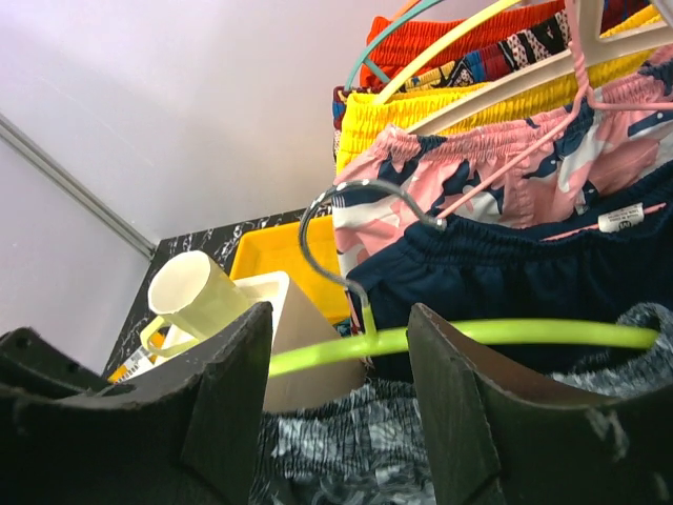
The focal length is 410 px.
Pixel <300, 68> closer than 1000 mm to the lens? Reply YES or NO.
YES.

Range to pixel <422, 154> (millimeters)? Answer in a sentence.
The picture puts pixel <422, 154> at a depth of 323 mm.

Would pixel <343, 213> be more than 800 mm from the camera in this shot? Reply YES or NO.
NO.

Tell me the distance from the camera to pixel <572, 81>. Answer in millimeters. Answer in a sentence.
From where the picture was taken, pixel <572, 81> is about 310 mm away.

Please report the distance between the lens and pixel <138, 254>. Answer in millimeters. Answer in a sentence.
The distance from the camera to pixel <138, 254> comes out to 1148 mm.

